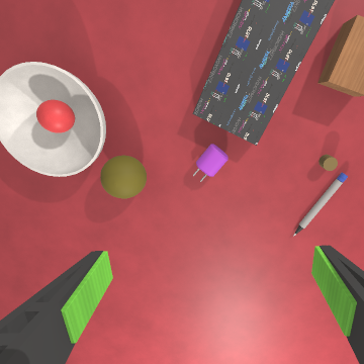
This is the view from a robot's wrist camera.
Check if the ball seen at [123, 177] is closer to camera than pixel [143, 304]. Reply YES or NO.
YES

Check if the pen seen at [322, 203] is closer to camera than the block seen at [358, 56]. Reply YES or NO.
NO

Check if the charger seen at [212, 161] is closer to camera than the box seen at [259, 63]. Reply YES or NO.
NO

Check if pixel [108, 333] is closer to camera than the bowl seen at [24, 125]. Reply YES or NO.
NO

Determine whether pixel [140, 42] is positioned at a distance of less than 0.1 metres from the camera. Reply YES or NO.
NO

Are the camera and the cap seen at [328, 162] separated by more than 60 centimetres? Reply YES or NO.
NO

